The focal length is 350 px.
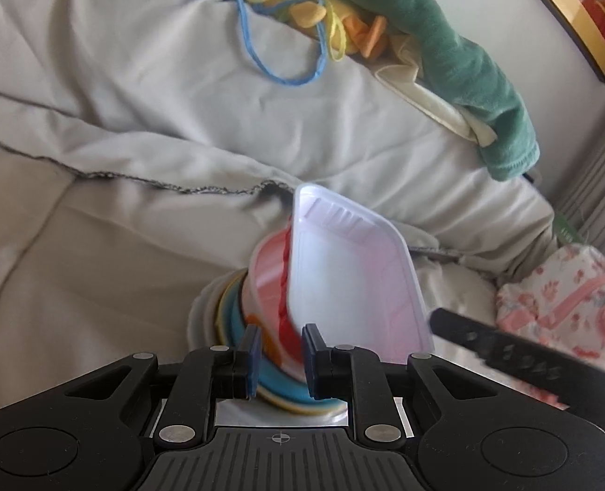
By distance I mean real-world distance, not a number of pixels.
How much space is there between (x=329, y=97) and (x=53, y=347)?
548mm

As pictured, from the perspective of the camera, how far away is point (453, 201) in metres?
0.738

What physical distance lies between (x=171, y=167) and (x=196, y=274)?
0.209m

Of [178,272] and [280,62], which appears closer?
[178,272]

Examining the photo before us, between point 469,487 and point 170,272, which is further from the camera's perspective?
point 170,272

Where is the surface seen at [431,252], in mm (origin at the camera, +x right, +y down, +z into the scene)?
(267, 14, 692)

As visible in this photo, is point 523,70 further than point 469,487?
Yes

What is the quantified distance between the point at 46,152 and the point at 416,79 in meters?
0.633

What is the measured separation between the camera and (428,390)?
2.98 inches

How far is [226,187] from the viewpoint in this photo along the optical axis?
0.527 metres

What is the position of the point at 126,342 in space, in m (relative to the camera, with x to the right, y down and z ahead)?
(-0.164, 0.091, 0.289)

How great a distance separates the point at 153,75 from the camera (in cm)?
47.8

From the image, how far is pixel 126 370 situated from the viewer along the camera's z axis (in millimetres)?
81

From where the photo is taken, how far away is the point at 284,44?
51.4 centimetres

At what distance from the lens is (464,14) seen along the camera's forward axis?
0.687 m

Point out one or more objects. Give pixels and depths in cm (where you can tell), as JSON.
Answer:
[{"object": "red bowl", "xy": [278, 295]}, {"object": "blue plate", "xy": [278, 383], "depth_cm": 24.5}, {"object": "pink patterned cloth", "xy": [568, 309], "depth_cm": 65.1}, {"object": "tray", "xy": [348, 286]}]

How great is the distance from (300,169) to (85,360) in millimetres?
494

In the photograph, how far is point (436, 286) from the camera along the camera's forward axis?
0.629m
